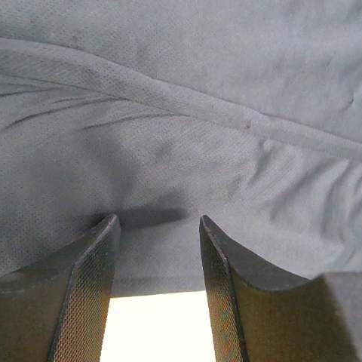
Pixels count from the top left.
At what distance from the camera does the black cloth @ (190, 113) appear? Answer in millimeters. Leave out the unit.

151

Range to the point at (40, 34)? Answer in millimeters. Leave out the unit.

115

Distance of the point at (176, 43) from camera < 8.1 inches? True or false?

true

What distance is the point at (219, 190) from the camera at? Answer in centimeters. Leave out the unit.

17.2

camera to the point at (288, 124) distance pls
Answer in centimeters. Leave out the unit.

18.0

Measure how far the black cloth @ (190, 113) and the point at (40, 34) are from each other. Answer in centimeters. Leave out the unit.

7.5

